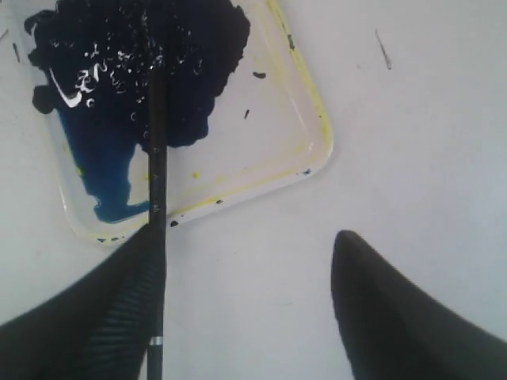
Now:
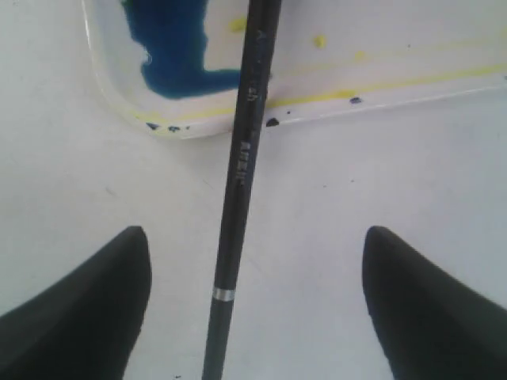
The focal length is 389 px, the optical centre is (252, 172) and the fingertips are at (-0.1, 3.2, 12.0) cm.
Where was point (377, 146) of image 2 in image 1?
[240, 226]
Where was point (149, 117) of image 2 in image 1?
[99, 235]
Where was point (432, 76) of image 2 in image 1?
[261, 180]
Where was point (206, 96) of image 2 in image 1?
[133, 216]
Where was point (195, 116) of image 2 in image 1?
[127, 229]
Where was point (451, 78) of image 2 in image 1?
[272, 179]
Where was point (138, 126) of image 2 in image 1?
[92, 241]
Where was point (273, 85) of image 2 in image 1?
[171, 203]
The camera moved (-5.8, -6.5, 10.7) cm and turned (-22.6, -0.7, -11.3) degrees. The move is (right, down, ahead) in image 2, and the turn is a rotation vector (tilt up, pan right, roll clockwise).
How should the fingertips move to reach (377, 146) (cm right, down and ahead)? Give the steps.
Same point in image 1: (240, 226)
Lens distortion: small
Corrected for the turn = (240, 226) rotated by (22.6, 0.7, 11.3) degrees = (249, 68)
Disparity in x = 249 - 377 = -128 px
Pixels from centre = 249 - 252 = -3 px
Depth = (focal length · move right - pixels from centre · move ahead) / disparity = (389 · (-5.8) - (-3) · 10.7) / (-128) = (-2256.2 - (-32.1)) / (-128) = -2224.1 / (-128) = 17.4 cm
Right of the camera = (x - centre x) · depth / focal length = (377 - 252) · 17.4 / 389 = 5.6 cm
Down from the camera = (y - centre y) · depth / focal length = (146 - 172) · 17.4 / 389 = -1.2 cm
From the fingertips = (right, down, depth) - fingertips = (5.6, -1.2, 17.4) - (-0.1, 3.2, 12.0) = (5.7, -4.4, 5.4) cm
Would closing now pinch that exact spot? no
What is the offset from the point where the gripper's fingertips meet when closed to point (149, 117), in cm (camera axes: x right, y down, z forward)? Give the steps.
Same point in image 1: (99, 235)
Lens distortion: small
Corrected for the turn = (99, 235) rotated by (22.6, 0.7, 11.3) degrees = (106, 48)
Disparity in y = 48 - 117 = -69 px
Pixels from centre = 48 - 172 = -124 px
Depth = (focal length · move down - pixels from centre · move ahead) / disparity = (389 · (-6.5) - (-124) · 10.7) / (-69) = (-2528.5 - (-1326.8)) / (-69) = -1201.7 / (-69) = 17.4 cm
Right of the camera = (x - centre x) · depth / focal length = (149 - 252) · 17.4 / 389 = -4.6 cm
Down from the camera = (y - centre y) · depth / focal length = (117 - 172) · 17.4 / 389 = -2.5 cm
From the fingertips = (right, down, depth) - fingertips = (-4.6, -2.5, 17.4) - (-0.1, 3.2, 12.0) = (-4.5, -5.7, 5.4) cm
Would closing now pinch that exact spot? no
